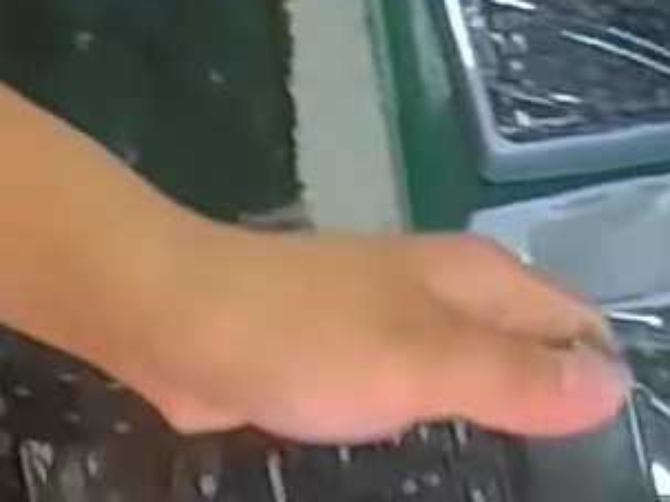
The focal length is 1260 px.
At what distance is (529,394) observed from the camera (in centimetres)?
29.4

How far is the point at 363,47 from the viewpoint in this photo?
2.357 feet

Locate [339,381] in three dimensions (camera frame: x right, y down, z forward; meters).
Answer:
(0.001, 0.029, 0.283)

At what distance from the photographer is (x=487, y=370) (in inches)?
11.45

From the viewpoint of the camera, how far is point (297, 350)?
0.926ft

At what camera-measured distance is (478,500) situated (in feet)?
1.010

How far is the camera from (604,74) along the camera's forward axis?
689mm

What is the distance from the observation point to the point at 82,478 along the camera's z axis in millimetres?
316

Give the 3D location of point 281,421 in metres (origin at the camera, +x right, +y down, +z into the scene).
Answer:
(-0.012, 0.039, 0.289)

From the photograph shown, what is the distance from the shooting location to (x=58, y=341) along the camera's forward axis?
318 mm

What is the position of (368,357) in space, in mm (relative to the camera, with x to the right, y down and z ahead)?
(8, 23, 280)

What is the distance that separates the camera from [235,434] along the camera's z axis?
30.9 cm

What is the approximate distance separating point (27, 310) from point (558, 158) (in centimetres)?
42.0
